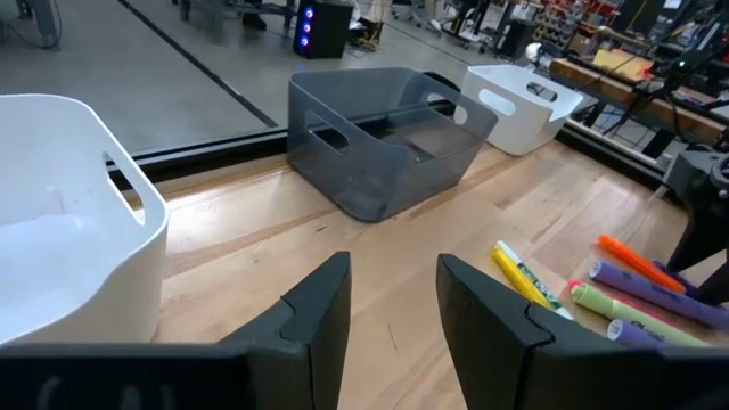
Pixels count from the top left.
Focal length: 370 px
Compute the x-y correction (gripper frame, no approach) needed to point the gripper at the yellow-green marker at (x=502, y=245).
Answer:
The alignment correction needed for the yellow-green marker at (x=502, y=245) in the gripper's own frame is 113 mm right and 91 mm down.
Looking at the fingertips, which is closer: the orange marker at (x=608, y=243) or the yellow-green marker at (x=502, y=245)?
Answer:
The jaws are nearer to one of the orange marker at (x=608, y=243) and the yellow-green marker at (x=502, y=245), namely the yellow-green marker.
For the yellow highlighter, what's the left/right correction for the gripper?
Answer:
The lateral shift required before the jaws line up with the yellow highlighter is 117 mm right.
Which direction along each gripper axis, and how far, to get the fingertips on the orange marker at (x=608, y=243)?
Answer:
The hand-frame displacement from the fingertips to the orange marker at (x=608, y=243) is 250 mm right, 115 mm down and 262 mm forward.
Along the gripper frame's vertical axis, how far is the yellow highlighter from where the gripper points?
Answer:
According to the wrist camera, the yellow highlighter sits relative to the claw's center line at 106 mm down.
